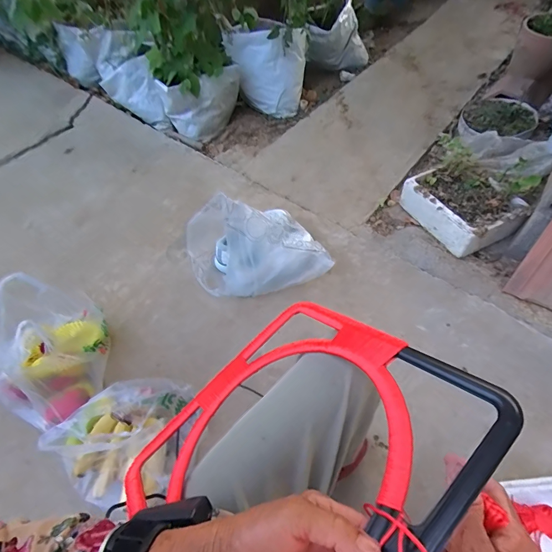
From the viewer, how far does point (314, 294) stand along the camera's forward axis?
3.223ft

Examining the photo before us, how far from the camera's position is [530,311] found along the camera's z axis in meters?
0.958

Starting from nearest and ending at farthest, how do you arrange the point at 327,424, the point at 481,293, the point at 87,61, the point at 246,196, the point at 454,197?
the point at 327,424 → the point at 481,293 → the point at 454,197 → the point at 246,196 → the point at 87,61

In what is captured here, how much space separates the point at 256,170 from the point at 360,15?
1320 millimetres

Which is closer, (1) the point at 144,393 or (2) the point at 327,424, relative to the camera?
(2) the point at 327,424

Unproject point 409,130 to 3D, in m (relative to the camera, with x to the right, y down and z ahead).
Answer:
(0.558, -0.606, 1.420)

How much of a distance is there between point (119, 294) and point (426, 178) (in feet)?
3.510

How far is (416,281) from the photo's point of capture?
3.306 ft

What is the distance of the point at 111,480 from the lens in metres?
0.731

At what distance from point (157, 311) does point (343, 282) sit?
1.792 ft

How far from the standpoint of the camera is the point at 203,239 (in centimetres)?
102.2

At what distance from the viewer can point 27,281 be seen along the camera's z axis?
0.790 meters

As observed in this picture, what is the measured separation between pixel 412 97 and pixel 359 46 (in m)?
0.423

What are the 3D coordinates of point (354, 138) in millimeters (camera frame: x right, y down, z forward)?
(325, -571, 1412)

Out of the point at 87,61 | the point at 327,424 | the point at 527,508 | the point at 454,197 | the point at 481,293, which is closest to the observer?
the point at 327,424

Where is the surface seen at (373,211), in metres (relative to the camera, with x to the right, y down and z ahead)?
(0.345, -0.229, 1.207)

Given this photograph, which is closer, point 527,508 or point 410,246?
point 527,508

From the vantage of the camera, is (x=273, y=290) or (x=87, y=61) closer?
(x=273, y=290)

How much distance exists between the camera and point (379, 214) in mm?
1202

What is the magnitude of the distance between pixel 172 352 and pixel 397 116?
132.7 centimetres

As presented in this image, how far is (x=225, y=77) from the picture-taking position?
4.396 feet

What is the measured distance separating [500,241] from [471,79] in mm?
983

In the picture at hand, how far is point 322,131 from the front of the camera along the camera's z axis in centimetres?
143.2
